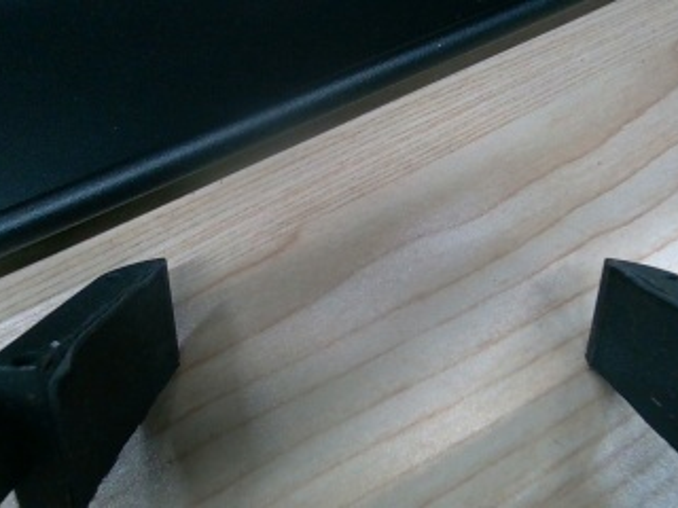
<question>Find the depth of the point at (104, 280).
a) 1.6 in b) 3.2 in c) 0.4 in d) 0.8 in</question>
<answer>b</answer>
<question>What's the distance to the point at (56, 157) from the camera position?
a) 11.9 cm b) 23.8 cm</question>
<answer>a</answer>
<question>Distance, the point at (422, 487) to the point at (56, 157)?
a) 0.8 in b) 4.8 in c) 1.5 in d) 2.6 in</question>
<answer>b</answer>
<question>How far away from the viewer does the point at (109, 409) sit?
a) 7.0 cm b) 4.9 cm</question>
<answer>a</answer>
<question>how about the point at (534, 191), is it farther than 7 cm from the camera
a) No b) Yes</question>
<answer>b</answer>
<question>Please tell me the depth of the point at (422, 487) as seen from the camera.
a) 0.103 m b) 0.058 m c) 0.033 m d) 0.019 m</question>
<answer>a</answer>
